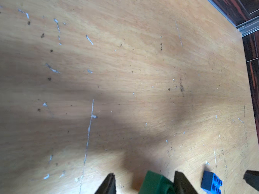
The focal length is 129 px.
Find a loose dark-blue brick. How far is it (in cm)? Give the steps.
Location: (212, 183)
Edge pixels: (201, 181), (221, 186)
Span in the image = sqrt((221 - 201)^2 + (186 - 181)^2) = 21 px
Real span: about 4.1 cm
Distance = focal length * real span / span in the image = 129 * 4.1 / 21 = 25.2 cm
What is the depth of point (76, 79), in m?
0.130
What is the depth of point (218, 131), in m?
0.320
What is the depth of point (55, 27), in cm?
12.4
